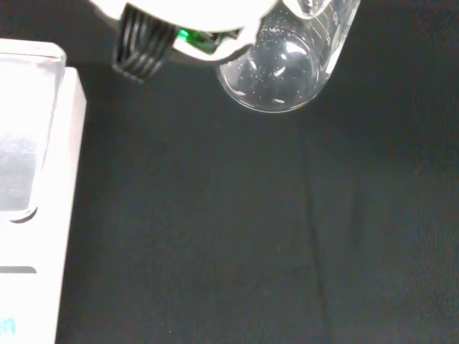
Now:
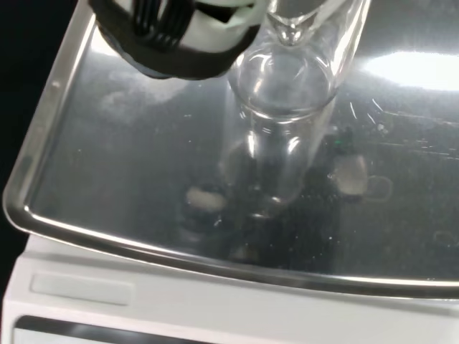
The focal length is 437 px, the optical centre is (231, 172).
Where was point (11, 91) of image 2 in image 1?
out of view
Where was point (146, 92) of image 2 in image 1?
out of view
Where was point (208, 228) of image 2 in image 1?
out of view
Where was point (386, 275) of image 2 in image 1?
out of view
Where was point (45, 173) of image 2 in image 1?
out of view
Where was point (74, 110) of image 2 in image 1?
out of view
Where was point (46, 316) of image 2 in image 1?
out of view
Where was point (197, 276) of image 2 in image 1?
out of view
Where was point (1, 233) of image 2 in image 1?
out of view
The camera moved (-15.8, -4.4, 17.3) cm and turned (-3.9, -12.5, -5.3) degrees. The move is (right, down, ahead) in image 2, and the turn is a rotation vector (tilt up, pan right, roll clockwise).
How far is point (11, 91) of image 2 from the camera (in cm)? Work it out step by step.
In image 1: out of view, so can't triangulate
Depth ≈ 19.7 cm
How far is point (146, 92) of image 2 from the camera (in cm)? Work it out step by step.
In image 1: out of view, so can't triangulate
Depth ≈ 18.9 cm
